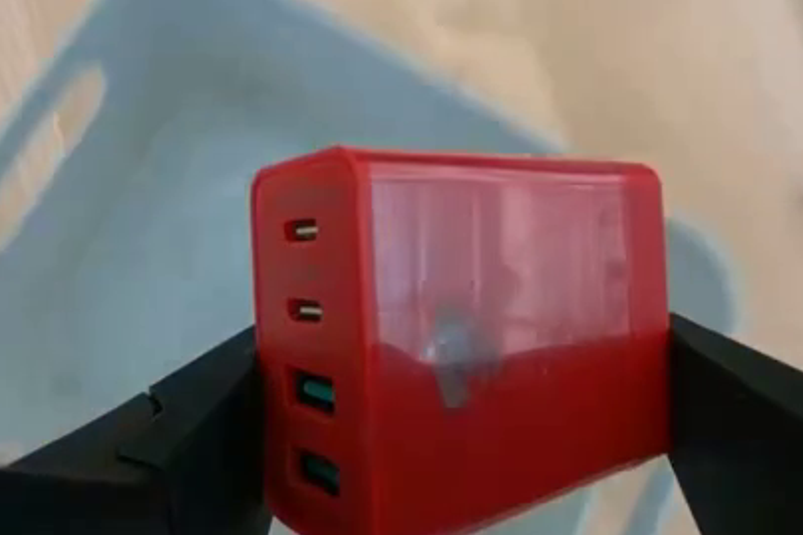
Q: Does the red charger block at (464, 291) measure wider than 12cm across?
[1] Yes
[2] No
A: 2
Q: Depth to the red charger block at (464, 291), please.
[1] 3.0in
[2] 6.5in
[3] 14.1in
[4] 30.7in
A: 1
